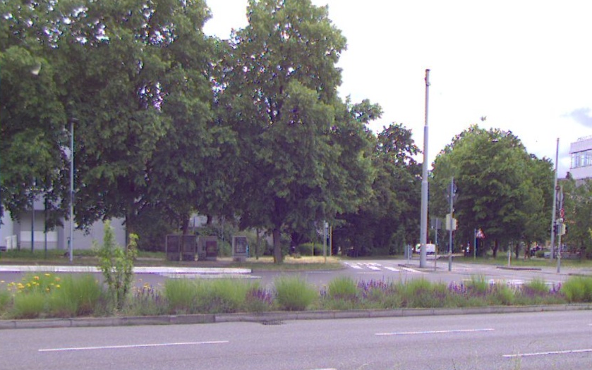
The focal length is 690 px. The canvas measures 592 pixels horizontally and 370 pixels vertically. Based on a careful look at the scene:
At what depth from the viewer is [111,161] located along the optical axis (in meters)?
31.6

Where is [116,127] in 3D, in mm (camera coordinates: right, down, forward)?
(-8620, -2614, 33551)

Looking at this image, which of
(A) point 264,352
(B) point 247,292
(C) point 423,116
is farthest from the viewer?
(C) point 423,116

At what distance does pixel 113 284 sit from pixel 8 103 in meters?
20.5

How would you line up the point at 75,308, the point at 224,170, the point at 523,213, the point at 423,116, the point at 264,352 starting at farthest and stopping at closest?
the point at 523,213, the point at 423,116, the point at 224,170, the point at 75,308, the point at 264,352

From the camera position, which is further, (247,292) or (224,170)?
(224,170)

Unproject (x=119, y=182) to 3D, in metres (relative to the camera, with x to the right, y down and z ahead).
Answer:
(-8.59, -0.10, 33.73)

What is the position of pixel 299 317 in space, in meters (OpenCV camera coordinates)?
(0.07, 2.78, 14.90)

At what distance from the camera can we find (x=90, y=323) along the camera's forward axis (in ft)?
42.2

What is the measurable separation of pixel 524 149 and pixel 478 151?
1375 cm

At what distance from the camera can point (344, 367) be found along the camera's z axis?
8.50 m

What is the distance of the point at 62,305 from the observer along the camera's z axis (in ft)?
44.0

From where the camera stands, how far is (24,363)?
324 inches

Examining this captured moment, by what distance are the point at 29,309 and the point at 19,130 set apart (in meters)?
18.7

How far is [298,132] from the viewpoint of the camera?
32916 millimetres

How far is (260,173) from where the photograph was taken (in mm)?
35046

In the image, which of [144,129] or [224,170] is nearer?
[144,129]

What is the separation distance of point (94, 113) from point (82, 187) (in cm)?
343

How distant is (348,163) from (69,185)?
53.6 ft

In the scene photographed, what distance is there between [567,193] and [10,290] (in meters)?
53.1

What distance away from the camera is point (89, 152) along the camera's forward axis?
31.5 meters

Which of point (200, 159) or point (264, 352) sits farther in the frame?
point (200, 159)

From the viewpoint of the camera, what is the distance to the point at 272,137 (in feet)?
120
